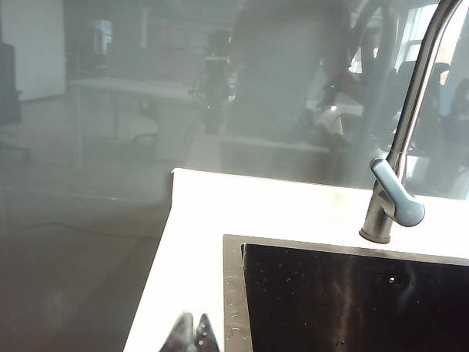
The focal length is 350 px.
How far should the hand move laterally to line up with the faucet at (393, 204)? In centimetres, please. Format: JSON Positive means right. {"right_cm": 22.8}
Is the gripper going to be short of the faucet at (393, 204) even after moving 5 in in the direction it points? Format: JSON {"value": true}
